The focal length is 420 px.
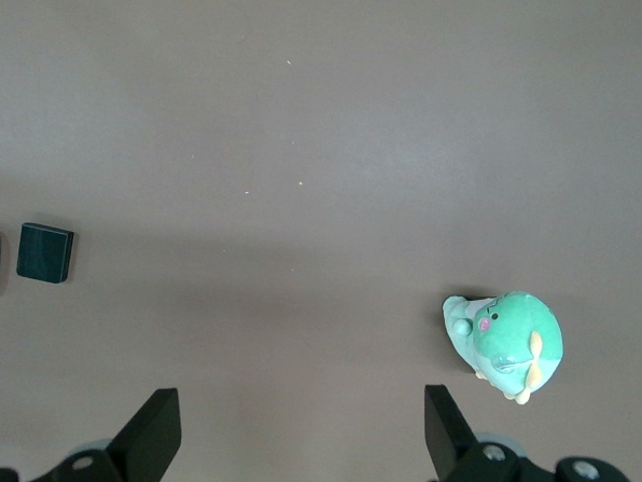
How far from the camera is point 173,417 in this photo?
156 millimetres

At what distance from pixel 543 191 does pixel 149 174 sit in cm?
60.4

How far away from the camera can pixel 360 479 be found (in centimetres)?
68.9

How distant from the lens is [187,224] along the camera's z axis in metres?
0.652

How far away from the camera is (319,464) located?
689 millimetres

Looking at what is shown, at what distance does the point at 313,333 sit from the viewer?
0.663m

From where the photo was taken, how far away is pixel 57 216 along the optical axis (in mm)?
658

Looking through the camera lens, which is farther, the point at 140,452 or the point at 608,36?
the point at 608,36

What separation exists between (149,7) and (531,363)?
2.332 ft

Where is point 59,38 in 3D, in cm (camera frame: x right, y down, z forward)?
(-39.1, -30.3, 62.8)

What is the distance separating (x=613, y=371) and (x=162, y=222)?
0.754 metres

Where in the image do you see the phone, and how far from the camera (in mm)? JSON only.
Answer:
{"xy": [45, 251], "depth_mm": 649}

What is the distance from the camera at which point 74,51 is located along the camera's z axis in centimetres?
62.9

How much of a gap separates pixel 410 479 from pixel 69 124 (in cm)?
78.7

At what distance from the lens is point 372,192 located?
2.082ft

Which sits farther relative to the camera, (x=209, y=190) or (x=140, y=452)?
(x=209, y=190)

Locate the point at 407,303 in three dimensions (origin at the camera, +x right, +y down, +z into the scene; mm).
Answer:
(136, 98, 651)
